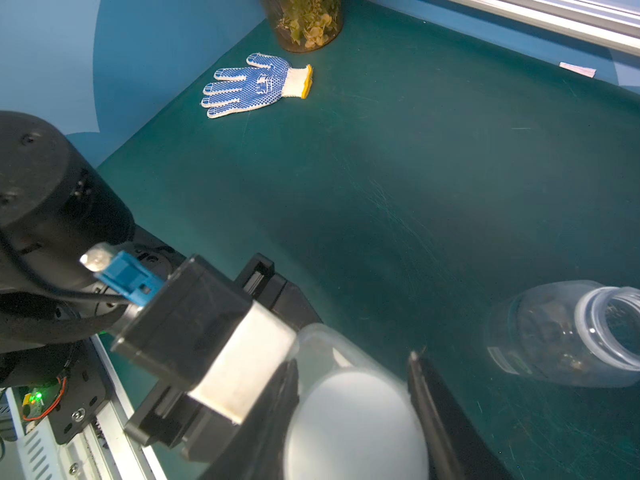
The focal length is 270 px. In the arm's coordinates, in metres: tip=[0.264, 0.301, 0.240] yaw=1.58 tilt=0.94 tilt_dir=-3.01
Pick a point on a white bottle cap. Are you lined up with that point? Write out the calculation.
White bottle cap: pixel (355, 432)
Going straight down, the gripper lands at: (346, 378)
Gap right in the picture ≈ 0.006 m
Gap up in the picture ≈ -0.011 m
Picture right, in the arm's axes = (cos(yaw), sin(yaw)) = (cos(1.58), sin(1.58)) = (-0.009, 1.000)
Picture up, in the arm's axes = (-sin(yaw), cos(yaw)) = (-1.000, -0.009)
Move = gap right × picture right + gap up × picture up = 0.006 × (-0.009, 1.000) + (-0.011) × (-1.000, -0.009) = (0.011, 0.006) m
Goal = tip + move = (0.264, 0.301) + (0.011, 0.006) = (0.275, 0.307) m
Distance to move = √(0.011² + 0.006²) = 0.013 m
Lined up (within 0.02 m)? 0.013 < 0.02, so yes
